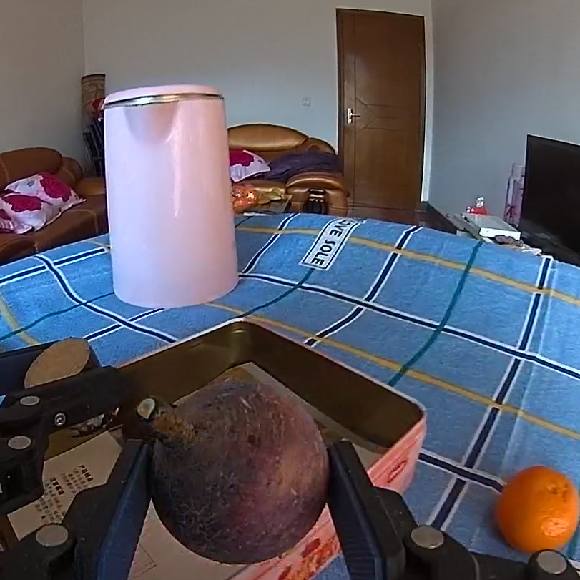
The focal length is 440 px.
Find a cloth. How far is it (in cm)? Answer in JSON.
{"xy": [530, 359], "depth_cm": 30.6}
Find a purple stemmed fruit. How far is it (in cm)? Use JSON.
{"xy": [239, 472], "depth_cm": 9.5}
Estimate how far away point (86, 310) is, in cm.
43.2
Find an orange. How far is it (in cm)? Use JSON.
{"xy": [538, 508], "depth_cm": 15.9}
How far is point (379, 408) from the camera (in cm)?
23.1
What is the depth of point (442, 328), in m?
0.359
